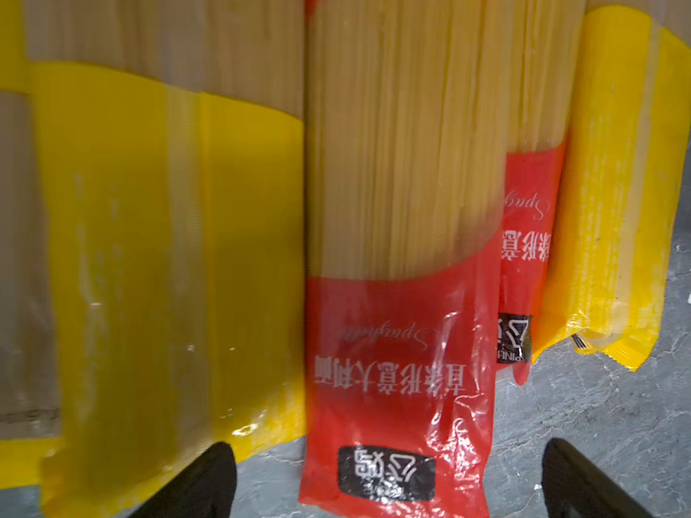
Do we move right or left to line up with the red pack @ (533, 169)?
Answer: Right, I think.
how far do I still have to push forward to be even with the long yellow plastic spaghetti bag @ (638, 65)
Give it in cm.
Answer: Something like 11.7 cm.
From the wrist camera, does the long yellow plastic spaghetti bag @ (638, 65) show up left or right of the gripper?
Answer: Should be right.
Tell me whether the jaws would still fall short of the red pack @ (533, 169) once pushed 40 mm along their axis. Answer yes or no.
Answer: yes
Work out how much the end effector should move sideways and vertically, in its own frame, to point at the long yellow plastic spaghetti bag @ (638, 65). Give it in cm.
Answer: Go 11.6 cm to the right and 10.2 cm up.
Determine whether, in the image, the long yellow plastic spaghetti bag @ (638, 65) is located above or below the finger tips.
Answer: The long yellow plastic spaghetti bag @ (638, 65) appears above the finger tips in the image.
